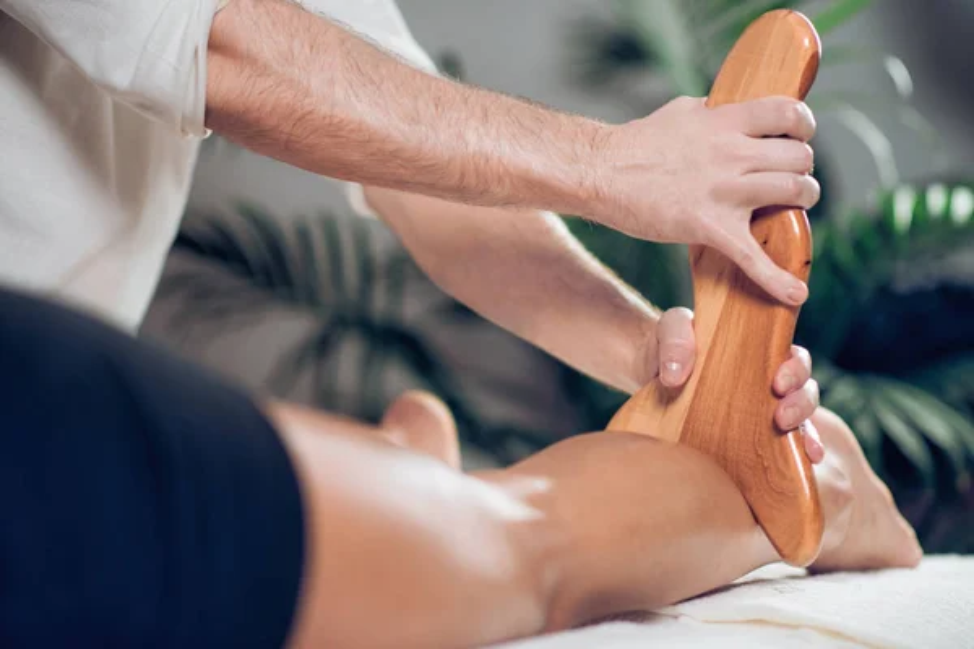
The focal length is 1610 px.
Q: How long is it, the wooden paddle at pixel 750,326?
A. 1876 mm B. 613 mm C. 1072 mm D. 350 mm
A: D. 350 mm
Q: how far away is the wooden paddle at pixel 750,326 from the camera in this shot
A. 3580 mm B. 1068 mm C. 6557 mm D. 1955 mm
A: B. 1068 mm
